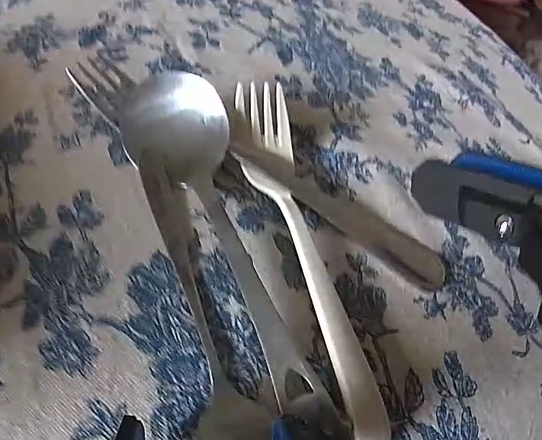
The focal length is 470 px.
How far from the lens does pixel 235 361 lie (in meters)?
0.142

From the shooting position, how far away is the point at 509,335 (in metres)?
0.176

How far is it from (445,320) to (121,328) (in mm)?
120

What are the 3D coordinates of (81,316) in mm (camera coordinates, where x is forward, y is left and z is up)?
(138, 60, -29)

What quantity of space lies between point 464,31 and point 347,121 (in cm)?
22.5

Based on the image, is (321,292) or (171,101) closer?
(321,292)

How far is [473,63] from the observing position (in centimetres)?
32.6

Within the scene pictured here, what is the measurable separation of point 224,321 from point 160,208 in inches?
1.98

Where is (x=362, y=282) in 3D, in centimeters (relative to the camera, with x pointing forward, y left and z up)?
(17.2, -3.4, -2.2)

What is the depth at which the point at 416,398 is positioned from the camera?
0.149 m

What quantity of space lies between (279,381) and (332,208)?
7.7 centimetres

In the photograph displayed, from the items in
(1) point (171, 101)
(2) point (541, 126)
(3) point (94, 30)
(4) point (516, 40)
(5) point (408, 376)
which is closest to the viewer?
(5) point (408, 376)

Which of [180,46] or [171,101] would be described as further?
[180,46]

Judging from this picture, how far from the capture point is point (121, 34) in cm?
23.9

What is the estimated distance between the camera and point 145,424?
0.402ft

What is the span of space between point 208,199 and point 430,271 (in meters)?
0.092

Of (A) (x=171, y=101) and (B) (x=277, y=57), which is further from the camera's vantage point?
(B) (x=277, y=57)

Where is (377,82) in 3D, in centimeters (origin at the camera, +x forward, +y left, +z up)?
(26.2, -6.3, 8.1)

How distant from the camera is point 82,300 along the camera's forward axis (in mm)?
141

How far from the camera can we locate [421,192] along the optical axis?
5.71 inches

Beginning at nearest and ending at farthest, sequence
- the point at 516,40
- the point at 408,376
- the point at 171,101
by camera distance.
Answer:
1. the point at 408,376
2. the point at 171,101
3. the point at 516,40

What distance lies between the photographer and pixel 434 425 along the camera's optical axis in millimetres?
144

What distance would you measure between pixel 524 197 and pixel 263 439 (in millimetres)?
103
